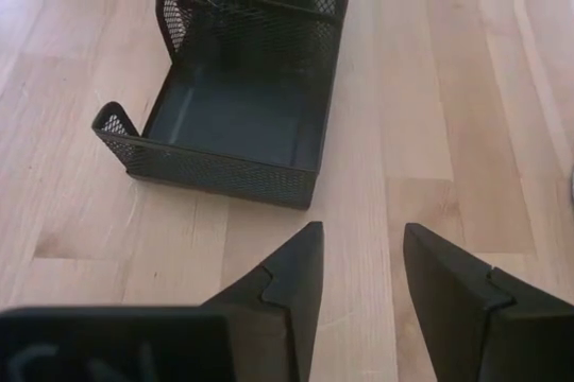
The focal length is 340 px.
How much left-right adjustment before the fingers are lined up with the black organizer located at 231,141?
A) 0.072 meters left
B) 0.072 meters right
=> A) 0.072 meters left
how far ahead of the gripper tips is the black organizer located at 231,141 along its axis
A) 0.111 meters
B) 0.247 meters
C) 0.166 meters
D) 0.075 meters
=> A) 0.111 meters
